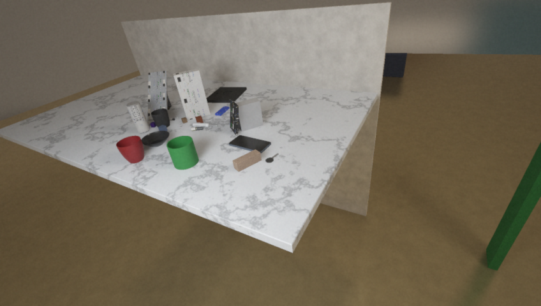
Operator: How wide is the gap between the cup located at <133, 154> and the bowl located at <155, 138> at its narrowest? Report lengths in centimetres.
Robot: About 2.1 cm
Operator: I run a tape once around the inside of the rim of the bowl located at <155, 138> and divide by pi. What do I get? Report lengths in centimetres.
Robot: About 11.0 cm
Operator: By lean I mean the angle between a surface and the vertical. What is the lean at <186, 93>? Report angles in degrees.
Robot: About 0°
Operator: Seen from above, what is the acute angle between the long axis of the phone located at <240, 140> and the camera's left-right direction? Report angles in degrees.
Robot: About 32°
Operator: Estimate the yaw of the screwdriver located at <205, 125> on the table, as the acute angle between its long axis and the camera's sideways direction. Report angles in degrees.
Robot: About 17°
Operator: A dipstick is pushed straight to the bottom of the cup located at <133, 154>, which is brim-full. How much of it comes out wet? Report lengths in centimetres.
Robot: About 7.4 cm
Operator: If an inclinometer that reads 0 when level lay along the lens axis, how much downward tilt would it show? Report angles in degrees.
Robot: About 33°
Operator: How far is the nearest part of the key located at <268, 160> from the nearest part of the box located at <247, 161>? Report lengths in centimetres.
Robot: About 1.4 cm
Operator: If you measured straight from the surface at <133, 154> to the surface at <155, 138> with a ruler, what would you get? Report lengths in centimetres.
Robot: About 17.4 cm
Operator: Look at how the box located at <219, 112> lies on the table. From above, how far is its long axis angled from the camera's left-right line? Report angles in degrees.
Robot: About 68°
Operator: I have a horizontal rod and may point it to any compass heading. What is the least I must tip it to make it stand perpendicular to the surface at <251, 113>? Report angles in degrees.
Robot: About 0°
